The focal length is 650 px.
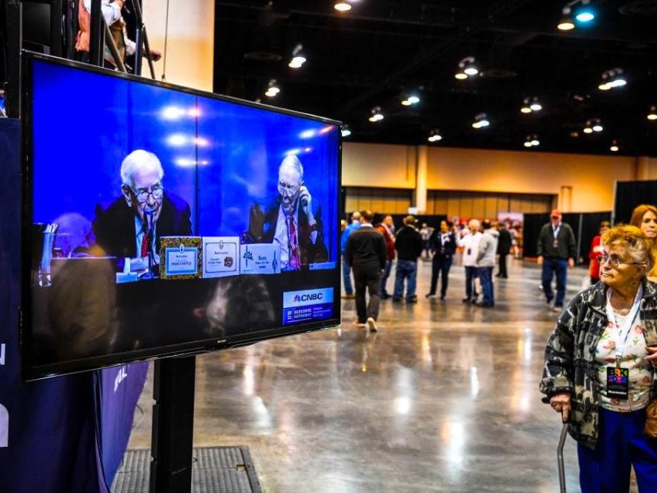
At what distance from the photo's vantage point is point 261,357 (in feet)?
23.9

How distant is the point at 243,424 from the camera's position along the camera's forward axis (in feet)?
15.8

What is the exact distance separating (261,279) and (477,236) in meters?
10.7

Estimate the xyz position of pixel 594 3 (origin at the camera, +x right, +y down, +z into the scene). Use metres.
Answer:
(4.67, -4.27, 11.43)

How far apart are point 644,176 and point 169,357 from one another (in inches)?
1440

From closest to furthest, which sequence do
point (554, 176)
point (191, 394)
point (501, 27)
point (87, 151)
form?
1. point (87, 151)
2. point (191, 394)
3. point (501, 27)
4. point (554, 176)

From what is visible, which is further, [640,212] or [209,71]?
[209,71]

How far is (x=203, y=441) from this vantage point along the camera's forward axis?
438cm

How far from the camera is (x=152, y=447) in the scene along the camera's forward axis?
2.18 metres

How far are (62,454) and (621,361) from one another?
2.32 meters

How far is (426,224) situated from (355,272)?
64.9 feet

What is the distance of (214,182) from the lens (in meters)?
1.97

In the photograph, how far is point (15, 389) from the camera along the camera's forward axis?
7.50 feet

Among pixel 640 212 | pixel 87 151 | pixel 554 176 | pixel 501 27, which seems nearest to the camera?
pixel 87 151

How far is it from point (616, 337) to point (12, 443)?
2.47 metres

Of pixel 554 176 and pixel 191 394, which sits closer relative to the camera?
pixel 191 394

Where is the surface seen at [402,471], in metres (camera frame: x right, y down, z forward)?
(0.45, 1.38, 4.00)

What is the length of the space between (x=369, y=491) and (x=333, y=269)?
5.93 feet

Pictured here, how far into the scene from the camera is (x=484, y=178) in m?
33.4

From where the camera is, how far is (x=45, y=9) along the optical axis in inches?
117

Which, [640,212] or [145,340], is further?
[640,212]

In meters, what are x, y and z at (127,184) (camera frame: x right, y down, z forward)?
(-0.54, -0.17, 1.75)

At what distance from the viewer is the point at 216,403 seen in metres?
5.32
